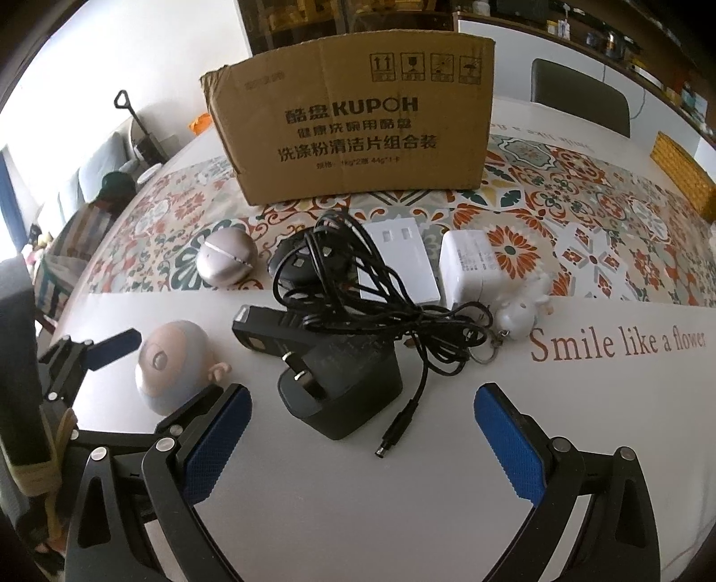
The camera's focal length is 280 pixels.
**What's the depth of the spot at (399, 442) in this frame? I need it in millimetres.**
It's 135 millimetres away.

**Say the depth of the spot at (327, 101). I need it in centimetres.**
16.2 centimetres from the camera.

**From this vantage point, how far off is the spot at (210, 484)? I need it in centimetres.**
Estimated at 6.6 centimetres.

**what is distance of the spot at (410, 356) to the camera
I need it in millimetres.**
I'd say 161 millimetres.

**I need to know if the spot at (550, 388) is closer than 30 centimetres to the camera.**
yes

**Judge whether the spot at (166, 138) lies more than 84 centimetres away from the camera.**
yes

